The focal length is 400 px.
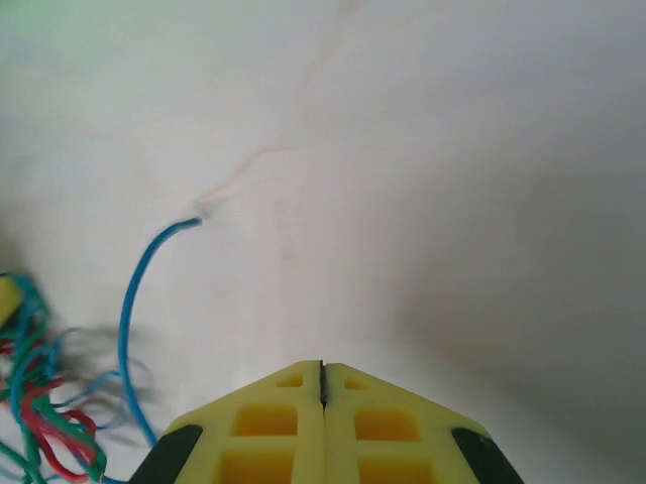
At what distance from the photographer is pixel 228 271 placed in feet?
0.468

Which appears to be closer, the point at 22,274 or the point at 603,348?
the point at 603,348

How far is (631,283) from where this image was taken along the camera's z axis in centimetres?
8.3

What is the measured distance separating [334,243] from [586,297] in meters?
0.065

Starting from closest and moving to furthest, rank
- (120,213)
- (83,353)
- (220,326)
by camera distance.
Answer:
(220,326) < (120,213) < (83,353)

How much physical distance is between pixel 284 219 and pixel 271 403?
6.8 centimetres

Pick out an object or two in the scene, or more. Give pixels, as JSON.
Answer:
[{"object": "loose blue cable", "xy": [131, 292]}]

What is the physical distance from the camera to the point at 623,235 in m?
0.083

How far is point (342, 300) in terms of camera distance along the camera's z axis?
0.119 meters

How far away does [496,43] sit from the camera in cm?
9.4

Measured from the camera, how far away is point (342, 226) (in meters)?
0.118

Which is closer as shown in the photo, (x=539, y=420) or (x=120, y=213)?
(x=539, y=420)

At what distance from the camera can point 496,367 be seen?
0.097 metres

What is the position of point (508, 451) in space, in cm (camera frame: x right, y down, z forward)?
(4.6, 5.2, 9.7)

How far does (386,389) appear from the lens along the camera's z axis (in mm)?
77

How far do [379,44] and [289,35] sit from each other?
1.26 inches

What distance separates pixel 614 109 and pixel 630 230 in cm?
2.6

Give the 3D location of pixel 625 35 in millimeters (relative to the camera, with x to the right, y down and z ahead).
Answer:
(63, -43, 81)
